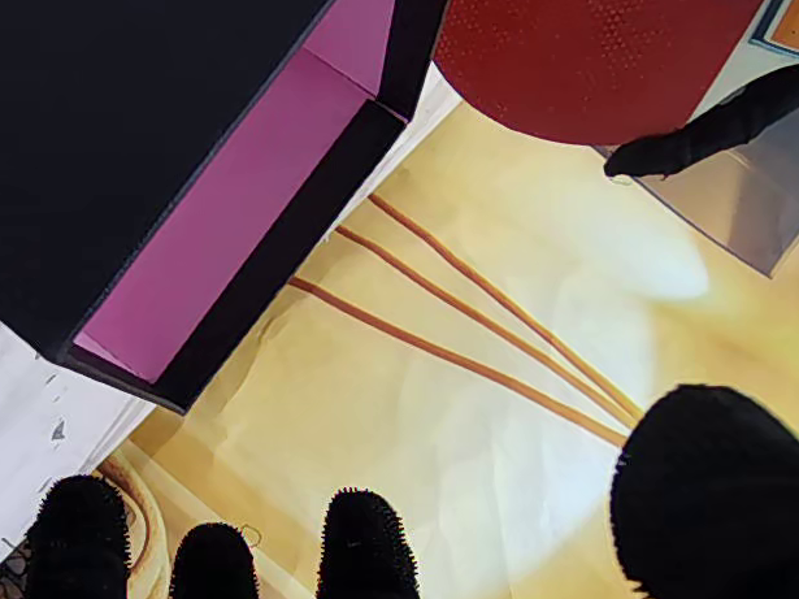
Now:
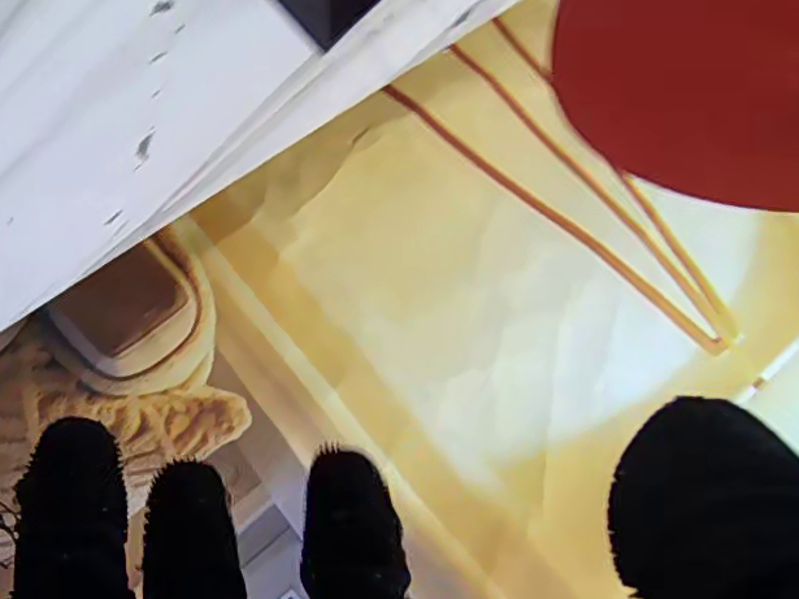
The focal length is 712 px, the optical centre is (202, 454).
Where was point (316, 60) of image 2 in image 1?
hidden
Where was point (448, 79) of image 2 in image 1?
[338, 256]
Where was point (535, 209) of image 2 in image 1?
[443, 359]
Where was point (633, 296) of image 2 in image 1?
[553, 420]
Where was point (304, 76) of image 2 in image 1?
hidden
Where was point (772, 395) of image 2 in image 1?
hidden
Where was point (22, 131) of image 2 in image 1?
out of view
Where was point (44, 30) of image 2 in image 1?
out of view
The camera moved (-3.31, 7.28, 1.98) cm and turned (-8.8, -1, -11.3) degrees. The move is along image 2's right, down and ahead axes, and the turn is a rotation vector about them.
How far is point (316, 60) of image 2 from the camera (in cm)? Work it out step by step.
Match in image 1: hidden, so can't triangulate
Estimated depth ≈ 43.1 cm
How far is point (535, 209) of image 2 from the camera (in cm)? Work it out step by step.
Match in image 1: (443, 359)
Lens distortion: small
Corrected for the turn = (443, 359) rotated by (8.8, 1, 11.3) degrees = (489, 297)
Parallax in y = 297 − 209 = 88 px
Pixels from centre = 297 − 454 = -157 px
Depth = (focal length × move down − pixels from centre × move ahead) / parallax = (712 × 7.28 − (-157) × 1.98) / 88 = (5183.36 − (-310.86)) / 88 = 5494.22 / 88 = 62.4 cm
